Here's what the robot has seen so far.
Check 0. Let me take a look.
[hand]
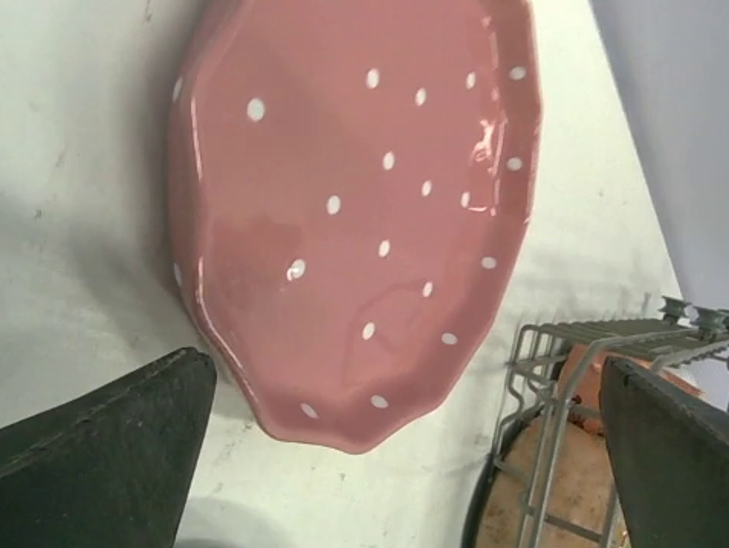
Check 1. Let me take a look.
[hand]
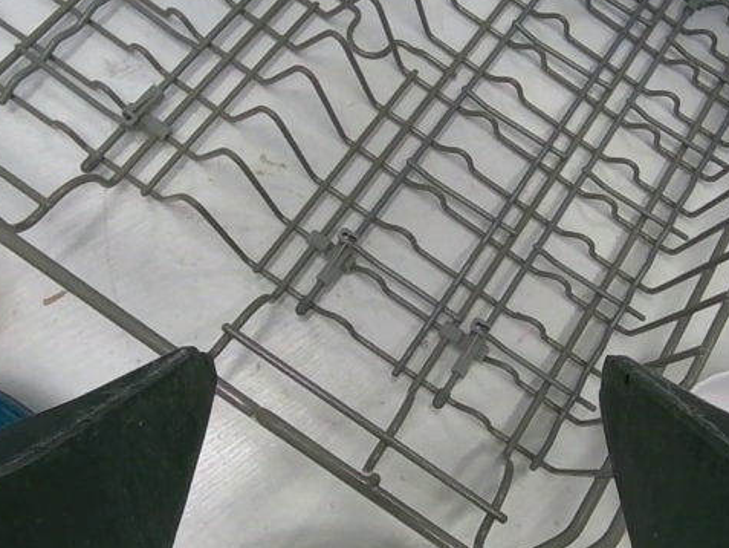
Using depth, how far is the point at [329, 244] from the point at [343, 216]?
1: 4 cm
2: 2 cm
2: 2 cm
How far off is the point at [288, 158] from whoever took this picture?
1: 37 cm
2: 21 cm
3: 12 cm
1: 37 cm
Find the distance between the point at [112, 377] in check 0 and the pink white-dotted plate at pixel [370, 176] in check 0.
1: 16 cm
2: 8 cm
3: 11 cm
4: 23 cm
3: 11 cm
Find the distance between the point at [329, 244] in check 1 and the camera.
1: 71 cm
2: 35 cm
2: 35 cm
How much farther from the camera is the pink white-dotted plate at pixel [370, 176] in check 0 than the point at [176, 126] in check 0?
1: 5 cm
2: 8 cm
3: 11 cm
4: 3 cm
2: 8 cm
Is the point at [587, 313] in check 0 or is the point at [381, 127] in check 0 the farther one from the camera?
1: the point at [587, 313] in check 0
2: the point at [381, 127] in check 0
1: the point at [587, 313] in check 0
